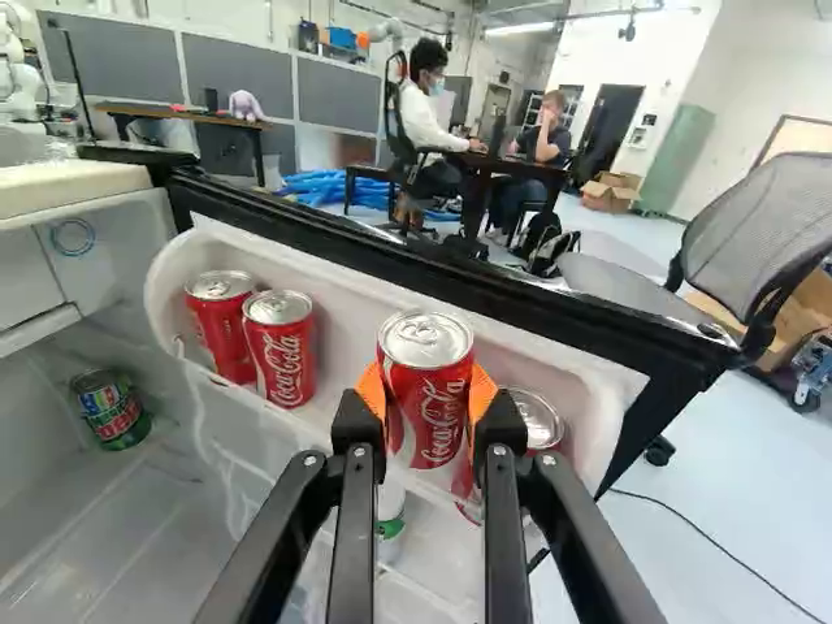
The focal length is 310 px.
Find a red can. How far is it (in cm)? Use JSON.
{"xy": [278, 324], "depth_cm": 24.2}
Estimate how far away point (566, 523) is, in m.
0.103
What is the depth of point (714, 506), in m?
1.026
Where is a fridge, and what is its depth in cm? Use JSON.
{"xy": [120, 536], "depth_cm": 43.8}
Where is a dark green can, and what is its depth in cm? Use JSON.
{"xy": [117, 416], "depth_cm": 41.6}
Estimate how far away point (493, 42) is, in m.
6.759
